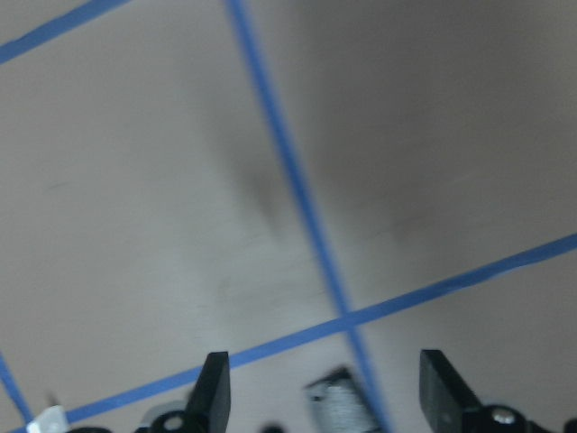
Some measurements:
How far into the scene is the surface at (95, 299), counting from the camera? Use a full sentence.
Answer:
The estimated depth of the surface at (95, 299) from the camera is 30.6 centimetres.
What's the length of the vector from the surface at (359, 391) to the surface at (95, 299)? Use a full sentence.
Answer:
Between the surface at (359, 391) and the surface at (95, 299), the distance is 20.8 centimetres.
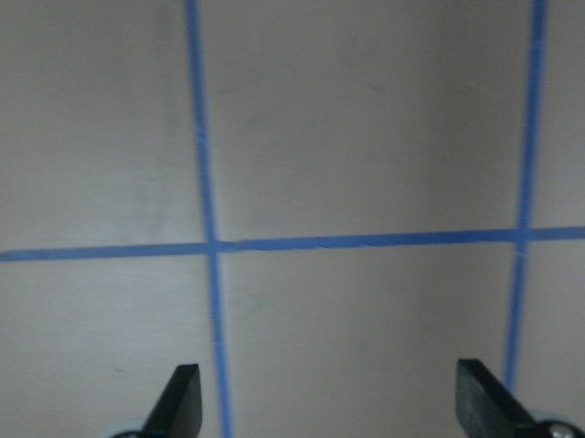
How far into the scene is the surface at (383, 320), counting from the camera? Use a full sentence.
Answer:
The estimated depth of the surface at (383, 320) from the camera is 34.3 centimetres.
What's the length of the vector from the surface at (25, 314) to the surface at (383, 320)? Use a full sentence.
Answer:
Between the surface at (25, 314) and the surface at (383, 320), the distance is 30.9 centimetres.
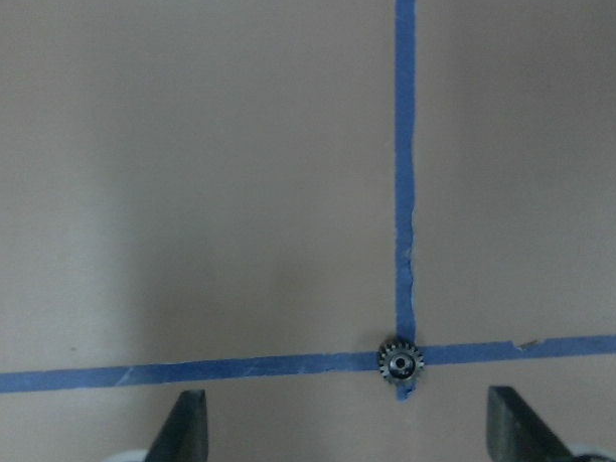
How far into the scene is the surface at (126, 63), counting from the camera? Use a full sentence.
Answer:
The estimated depth of the surface at (126, 63) from the camera is 20.0 centimetres.
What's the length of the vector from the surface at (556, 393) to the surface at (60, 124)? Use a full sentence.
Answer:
Between the surface at (556, 393) and the surface at (60, 124), the distance is 26.0 centimetres.
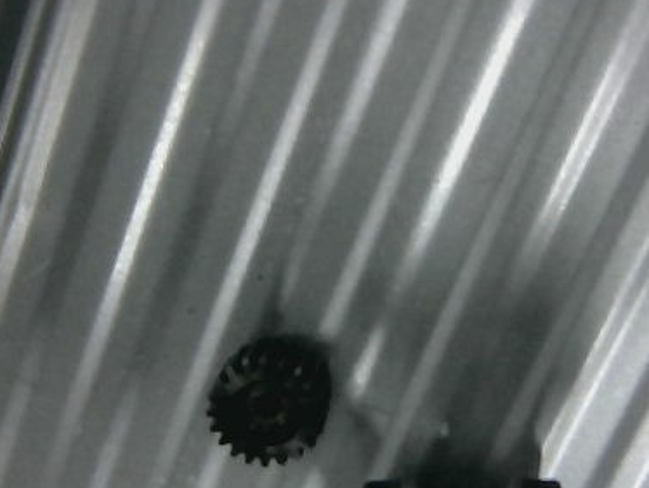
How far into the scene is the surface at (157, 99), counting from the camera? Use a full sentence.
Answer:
The estimated depth of the surface at (157, 99) from the camera is 14.6 centimetres.
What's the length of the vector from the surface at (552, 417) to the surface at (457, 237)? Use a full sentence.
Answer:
Between the surface at (552, 417) and the surface at (457, 237), the distance is 4.0 centimetres.
